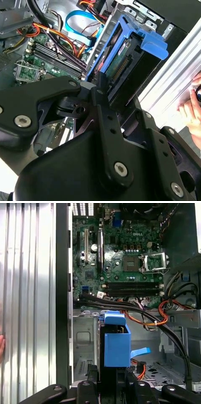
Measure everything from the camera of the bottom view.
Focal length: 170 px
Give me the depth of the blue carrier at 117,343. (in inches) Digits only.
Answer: 4.7
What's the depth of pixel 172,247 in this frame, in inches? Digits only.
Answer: 15.8
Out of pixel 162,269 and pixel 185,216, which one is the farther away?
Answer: pixel 162,269
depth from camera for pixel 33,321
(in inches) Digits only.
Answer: 17.1
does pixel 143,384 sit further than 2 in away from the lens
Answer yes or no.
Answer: Yes.
